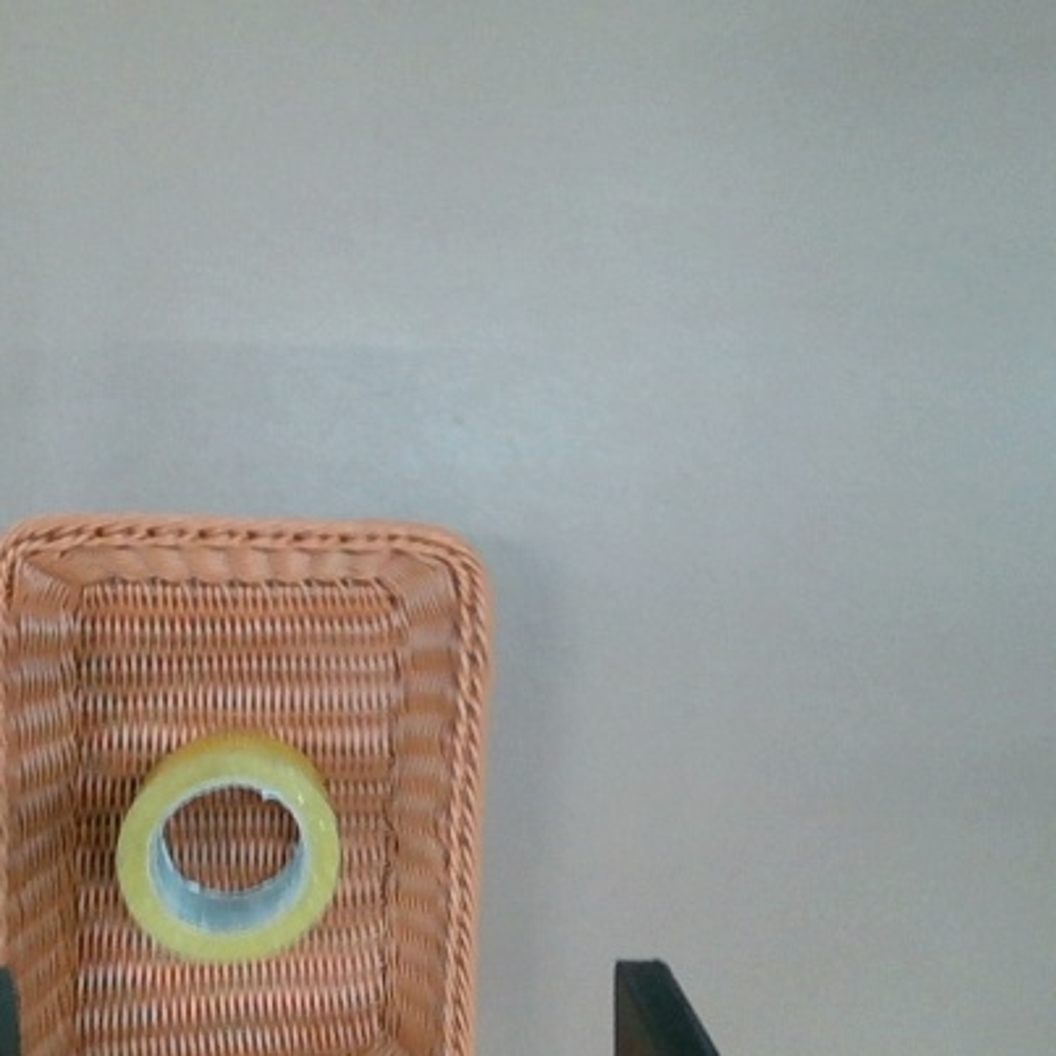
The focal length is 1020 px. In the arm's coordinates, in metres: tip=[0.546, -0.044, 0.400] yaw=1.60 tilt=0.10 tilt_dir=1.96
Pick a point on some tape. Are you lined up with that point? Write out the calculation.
Tape: pixel (205, 923)
Where the gripper would land: (288, 667)
Offset right in the picture: about -0.045 m
Offset up in the picture: about -0.129 m
Picture right, in the arm's axes = (cos(yaw), sin(yaw)) = (cos(1.60), sin(1.60)) = (-0.029, 1.000)
Picture up, in the arm's axes = (-sin(yaw), cos(yaw)) = (-1.000, -0.029)
Move = offset right * picture right + offset up * picture up = -0.045 * (-0.029, 1.000) + (-0.129) * (-1.000, -0.029) = (0.130, -0.041) m
New position = tip + move = (0.546, -0.044) + (0.130, -0.041) = (0.676, -0.085) m
Length of the move = sqrt(0.130^2 + (-0.041)^2) = 0.136 m
Lined up (within 0.02 m)? 0.136 >= 0.02, so no
